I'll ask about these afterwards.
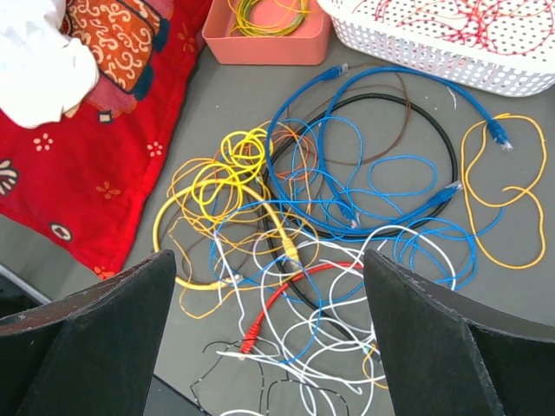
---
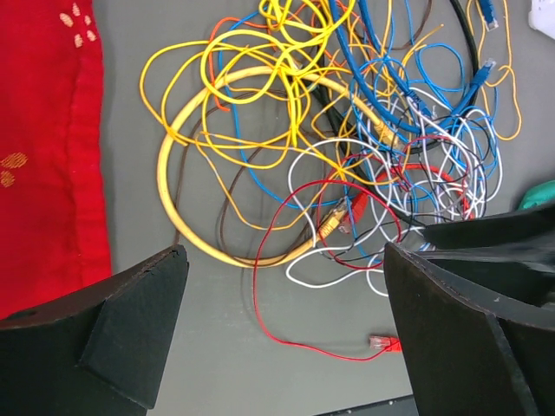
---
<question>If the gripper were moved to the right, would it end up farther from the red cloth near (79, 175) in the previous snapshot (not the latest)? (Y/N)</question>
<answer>Y</answer>
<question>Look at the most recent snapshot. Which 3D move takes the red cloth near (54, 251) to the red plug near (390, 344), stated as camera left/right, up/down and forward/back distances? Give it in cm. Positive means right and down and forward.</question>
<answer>[+23.5, +10.9, +14.2]</answer>
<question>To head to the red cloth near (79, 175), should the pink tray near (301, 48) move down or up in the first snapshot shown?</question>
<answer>down</answer>
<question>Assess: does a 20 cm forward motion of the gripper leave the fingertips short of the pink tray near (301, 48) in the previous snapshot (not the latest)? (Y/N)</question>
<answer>Y</answer>
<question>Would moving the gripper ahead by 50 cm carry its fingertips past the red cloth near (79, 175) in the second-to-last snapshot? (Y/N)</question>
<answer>Y</answer>
